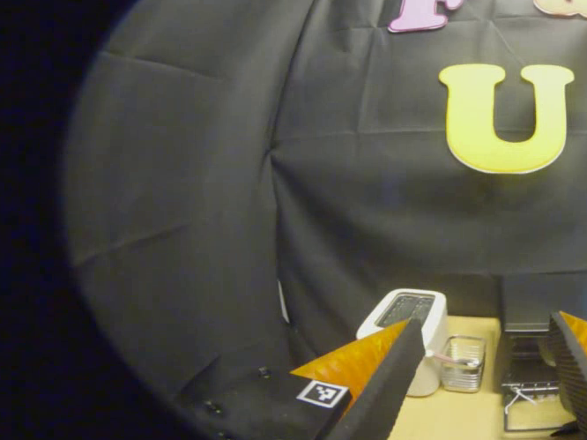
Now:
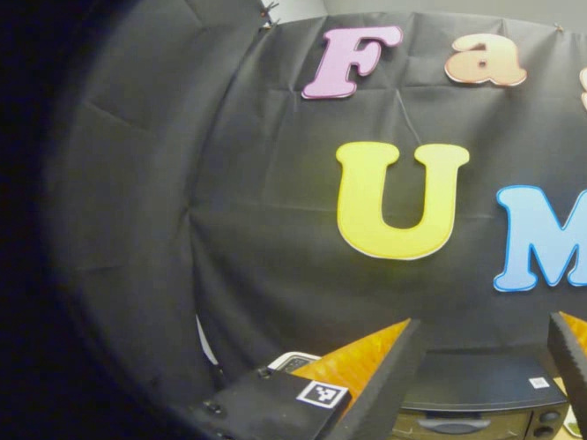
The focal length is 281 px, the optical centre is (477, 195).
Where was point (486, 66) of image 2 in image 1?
[573, 2]
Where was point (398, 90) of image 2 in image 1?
[491, 21]
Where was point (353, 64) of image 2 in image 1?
[439, 0]
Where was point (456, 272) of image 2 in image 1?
[563, 189]
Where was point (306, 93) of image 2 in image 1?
[393, 27]
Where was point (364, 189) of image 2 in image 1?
[473, 106]
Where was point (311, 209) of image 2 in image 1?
[415, 130]
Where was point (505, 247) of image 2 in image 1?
out of view
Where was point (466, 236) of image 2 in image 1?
[573, 152]
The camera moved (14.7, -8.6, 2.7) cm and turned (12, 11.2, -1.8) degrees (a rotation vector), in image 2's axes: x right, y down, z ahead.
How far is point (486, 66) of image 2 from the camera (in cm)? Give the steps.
Match in image 1: (573, 2)
Lens distortion: too large to triangulate
Depth ≈ 79.7 cm
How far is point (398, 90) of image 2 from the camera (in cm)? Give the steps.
Match in image 1: (491, 21)
Lens distortion: too large to triangulate
Depth ≈ 74.8 cm
